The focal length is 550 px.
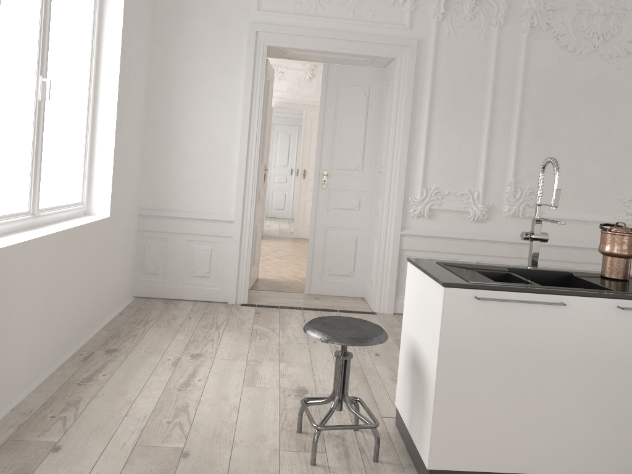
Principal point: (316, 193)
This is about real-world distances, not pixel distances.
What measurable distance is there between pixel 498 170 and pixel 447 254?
0.95m

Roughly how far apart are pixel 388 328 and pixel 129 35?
10.5 ft

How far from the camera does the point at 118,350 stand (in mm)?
3622

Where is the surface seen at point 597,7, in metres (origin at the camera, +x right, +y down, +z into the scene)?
(2.66, -1.76, 5.16)

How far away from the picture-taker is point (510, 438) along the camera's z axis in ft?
7.48

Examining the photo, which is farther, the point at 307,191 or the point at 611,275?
the point at 307,191

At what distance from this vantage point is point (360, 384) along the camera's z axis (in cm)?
338

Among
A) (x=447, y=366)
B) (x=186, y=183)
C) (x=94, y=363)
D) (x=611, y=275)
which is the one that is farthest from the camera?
(x=186, y=183)

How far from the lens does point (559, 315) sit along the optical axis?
89.4 inches

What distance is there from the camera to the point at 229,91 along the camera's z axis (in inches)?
198

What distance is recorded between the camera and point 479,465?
2278mm

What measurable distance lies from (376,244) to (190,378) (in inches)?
99.9

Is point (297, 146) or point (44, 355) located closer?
point (44, 355)

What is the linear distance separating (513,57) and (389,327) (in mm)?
2783

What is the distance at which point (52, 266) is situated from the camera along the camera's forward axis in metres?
3.12

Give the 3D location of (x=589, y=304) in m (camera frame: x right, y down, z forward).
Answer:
(1.14, 0.46, 2.28)

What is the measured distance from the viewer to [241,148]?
501 cm

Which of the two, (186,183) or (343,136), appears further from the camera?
(343,136)

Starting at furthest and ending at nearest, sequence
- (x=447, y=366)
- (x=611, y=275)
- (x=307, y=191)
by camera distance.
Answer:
(x=307, y=191) → (x=611, y=275) → (x=447, y=366)

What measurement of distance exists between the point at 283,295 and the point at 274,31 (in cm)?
260

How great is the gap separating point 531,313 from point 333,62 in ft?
12.4

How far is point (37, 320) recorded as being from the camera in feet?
9.80

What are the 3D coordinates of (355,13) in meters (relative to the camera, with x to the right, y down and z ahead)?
(0.37, -1.67, 5.07)
